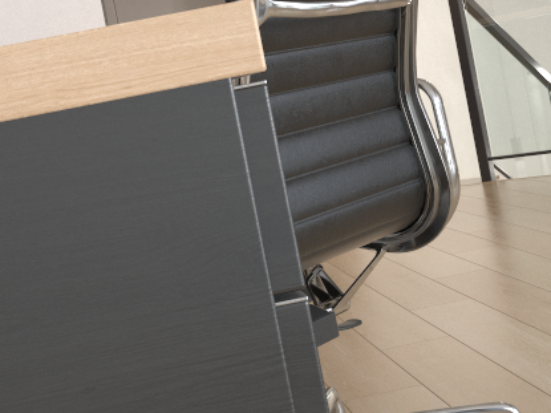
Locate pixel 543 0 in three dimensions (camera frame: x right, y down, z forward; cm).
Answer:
(128, -99, 577)

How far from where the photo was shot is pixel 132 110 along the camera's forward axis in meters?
0.66

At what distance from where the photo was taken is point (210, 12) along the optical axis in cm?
66

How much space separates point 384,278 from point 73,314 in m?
3.32

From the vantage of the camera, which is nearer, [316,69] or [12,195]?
[12,195]

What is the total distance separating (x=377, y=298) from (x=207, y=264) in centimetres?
299

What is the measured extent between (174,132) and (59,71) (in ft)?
0.24

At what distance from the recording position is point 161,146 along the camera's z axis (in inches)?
26.0

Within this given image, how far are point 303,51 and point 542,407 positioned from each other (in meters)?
1.01

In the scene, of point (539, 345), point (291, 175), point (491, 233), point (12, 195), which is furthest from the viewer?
point (491, 233)

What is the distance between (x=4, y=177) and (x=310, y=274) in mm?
1388

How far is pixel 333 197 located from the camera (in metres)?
1.69

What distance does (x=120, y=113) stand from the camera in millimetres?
655

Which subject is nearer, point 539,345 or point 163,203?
point 163,203

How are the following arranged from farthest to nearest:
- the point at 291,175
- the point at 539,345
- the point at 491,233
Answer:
1. the point at 491,233
2. the point at 539,345
3. the point at 291,175

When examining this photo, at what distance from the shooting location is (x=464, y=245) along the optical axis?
4310mm

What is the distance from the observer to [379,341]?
3066mm

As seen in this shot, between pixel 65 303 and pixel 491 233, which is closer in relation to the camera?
pixel 65 303

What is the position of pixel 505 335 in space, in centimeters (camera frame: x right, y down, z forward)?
(54, 31, 291)

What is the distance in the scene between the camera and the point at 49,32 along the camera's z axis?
11.7 feet

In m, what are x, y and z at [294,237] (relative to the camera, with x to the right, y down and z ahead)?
(0.01, 0.02, 0.68)

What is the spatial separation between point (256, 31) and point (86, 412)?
235mm

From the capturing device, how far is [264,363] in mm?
678
